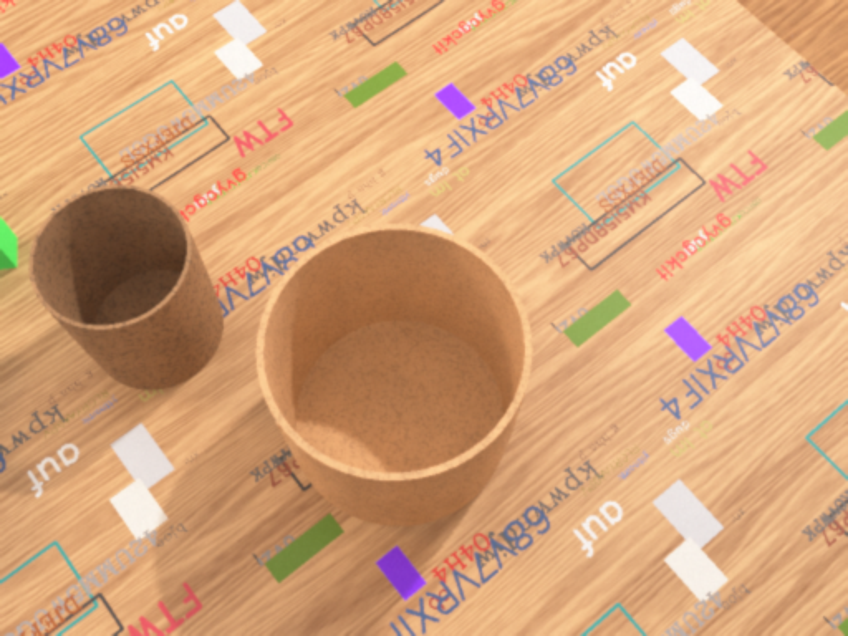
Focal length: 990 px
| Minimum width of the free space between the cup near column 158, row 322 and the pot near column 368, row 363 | 5.4 centimeters |
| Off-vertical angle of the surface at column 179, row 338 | 1 degree |
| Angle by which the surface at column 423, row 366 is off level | 0 degrees |
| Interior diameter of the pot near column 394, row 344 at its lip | 13.4 centimeters |
